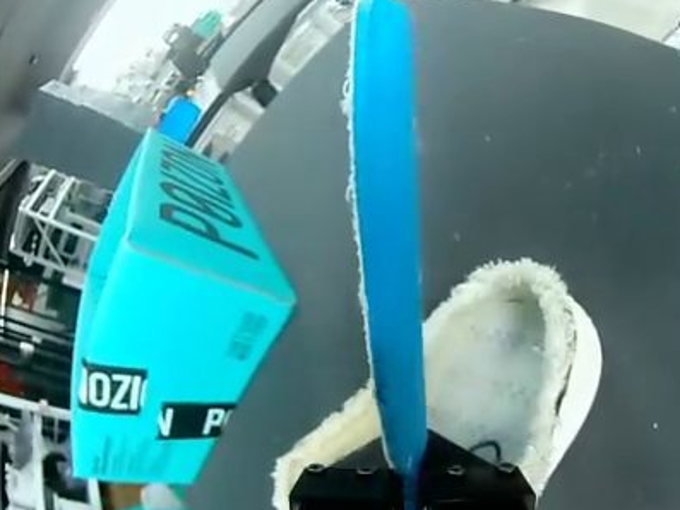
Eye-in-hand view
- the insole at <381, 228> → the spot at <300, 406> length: 225 mm
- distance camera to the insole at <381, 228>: 76 mm
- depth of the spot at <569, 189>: 177 mm
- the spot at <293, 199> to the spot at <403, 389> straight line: 316 mm
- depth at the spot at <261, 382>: 307 mm
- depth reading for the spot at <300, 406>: 262 mm
